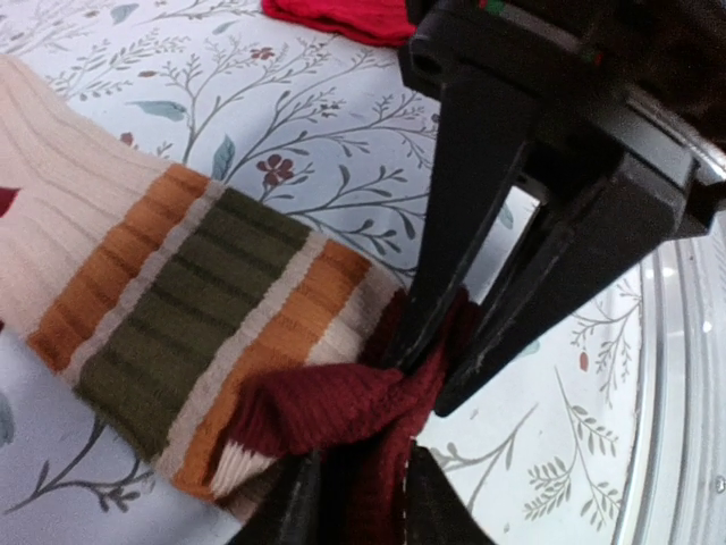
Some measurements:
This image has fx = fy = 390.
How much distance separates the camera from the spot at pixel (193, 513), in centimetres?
8.4 cm
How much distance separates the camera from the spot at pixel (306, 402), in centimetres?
8.9 cm
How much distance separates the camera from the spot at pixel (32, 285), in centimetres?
9.0 cm
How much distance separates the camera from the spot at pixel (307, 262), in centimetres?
12.0 cm
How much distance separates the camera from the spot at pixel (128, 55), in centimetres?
16.2 cm
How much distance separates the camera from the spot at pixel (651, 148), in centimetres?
6.2 cm
